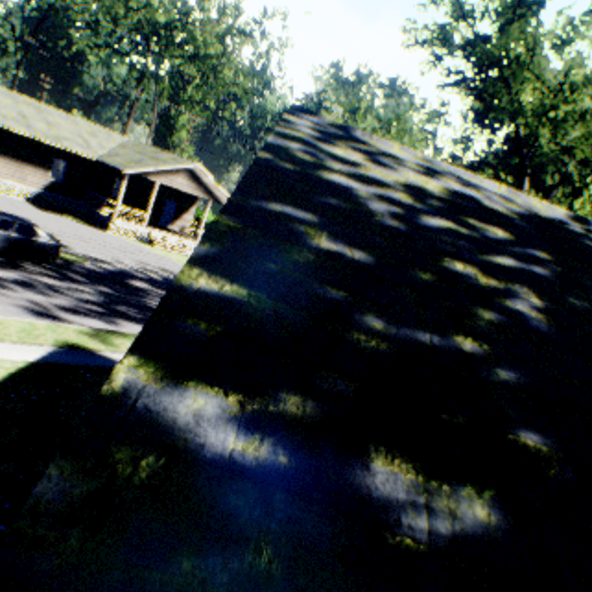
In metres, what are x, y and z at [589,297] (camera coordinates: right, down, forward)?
(2.02, 0.03, 4.22)

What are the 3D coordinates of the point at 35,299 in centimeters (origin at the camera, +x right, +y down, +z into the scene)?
(-902, 16, 2010)

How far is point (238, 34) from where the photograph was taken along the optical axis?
70.7 meters

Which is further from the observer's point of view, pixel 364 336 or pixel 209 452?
pixel 364 336

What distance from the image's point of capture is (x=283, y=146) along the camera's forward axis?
4.80 m

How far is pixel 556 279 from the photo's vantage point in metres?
4.31

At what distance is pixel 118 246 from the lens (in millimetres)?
38120

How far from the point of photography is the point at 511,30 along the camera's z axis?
2346cm

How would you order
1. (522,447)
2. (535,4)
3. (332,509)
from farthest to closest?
1. (535,4)
2. (522,447)
3. (332,509)

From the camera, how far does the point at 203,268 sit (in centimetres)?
263

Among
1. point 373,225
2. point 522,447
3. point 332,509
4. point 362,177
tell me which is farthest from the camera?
point 362,177

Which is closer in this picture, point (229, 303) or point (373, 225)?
point (229, 303)

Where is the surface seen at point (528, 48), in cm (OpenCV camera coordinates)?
(888, -937, 2456)

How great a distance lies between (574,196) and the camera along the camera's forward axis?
6734 centimetres

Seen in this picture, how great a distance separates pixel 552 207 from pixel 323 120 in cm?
249

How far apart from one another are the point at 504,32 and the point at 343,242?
23341 millimetres

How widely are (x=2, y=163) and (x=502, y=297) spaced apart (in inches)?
1703

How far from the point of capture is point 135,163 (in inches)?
1688

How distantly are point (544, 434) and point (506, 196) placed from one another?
13.4 ft

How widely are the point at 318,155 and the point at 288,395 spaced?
323 centimetres

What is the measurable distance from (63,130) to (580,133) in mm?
34725

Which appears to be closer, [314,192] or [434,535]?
[434,535]

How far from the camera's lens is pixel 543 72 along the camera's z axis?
26363 millimetres
